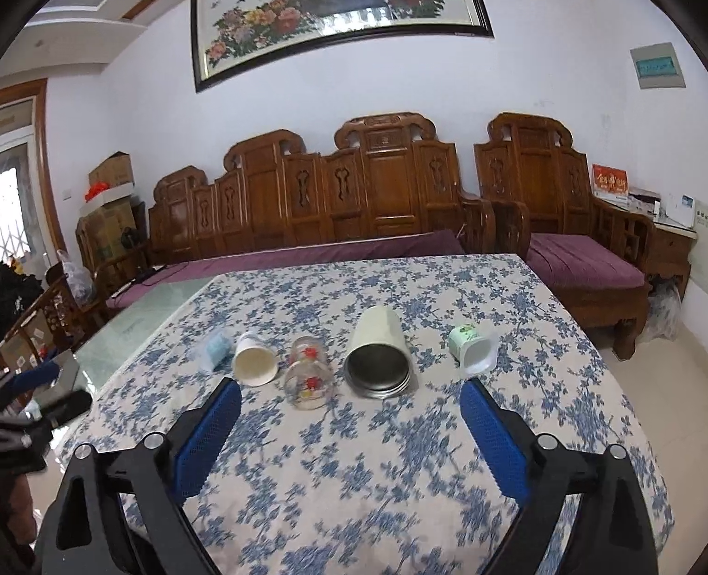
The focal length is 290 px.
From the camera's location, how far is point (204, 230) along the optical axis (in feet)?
5.427

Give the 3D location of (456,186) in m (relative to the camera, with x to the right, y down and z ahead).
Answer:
(0.512, -0.512, 1.309)

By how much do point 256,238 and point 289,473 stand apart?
1.482 metres

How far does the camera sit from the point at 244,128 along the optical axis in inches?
56.54

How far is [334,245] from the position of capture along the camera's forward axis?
4.589 feet

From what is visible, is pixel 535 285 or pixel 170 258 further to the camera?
pixel 170 258

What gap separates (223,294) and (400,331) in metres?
0.584

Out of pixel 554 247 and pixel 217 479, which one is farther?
pixel 554 247

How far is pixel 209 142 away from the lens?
150.2 cm

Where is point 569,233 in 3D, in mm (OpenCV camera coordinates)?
(1149, -308, 1189)

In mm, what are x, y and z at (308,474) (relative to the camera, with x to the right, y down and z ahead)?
(-52, 211, 271)

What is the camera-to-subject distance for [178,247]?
1726mm

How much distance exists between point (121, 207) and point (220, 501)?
2.227m

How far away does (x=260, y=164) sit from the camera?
147.8 centimetres

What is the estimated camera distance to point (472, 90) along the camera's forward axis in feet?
3.748

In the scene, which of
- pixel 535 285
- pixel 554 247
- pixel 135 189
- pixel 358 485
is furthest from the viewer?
pixel 135 189

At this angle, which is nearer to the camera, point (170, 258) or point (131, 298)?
point (131, 298)

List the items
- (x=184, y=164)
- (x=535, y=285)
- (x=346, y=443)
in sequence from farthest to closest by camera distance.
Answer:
1. (x=184, y=164)
2. (x=535, y=285)
3. (x=346, y=443)

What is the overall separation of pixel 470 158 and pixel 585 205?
0.708 metres

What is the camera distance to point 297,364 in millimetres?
363

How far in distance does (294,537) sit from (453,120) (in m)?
1.640

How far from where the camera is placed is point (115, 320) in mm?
760

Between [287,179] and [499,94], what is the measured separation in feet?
4.175
